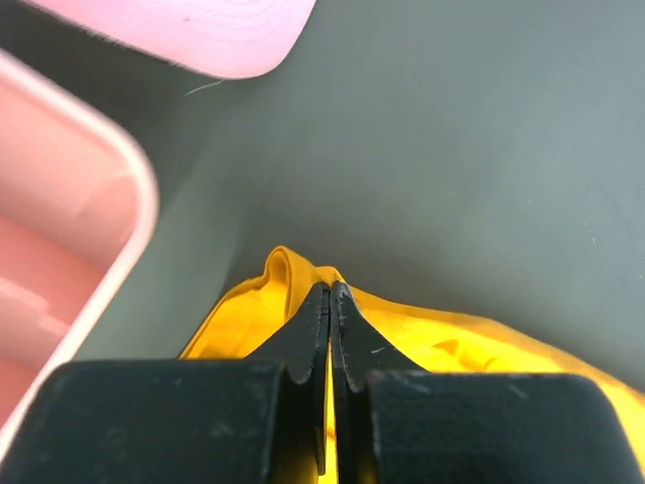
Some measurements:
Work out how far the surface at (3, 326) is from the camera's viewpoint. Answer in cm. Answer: I'd say 18.8cm.
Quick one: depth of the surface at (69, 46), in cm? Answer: It's about 18.3cm away.
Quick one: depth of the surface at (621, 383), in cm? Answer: 30.6cm.
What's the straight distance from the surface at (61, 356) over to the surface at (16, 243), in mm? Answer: They're about 96mm apart.
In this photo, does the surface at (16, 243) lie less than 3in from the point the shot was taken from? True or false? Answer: false
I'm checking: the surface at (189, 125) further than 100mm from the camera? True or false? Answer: true
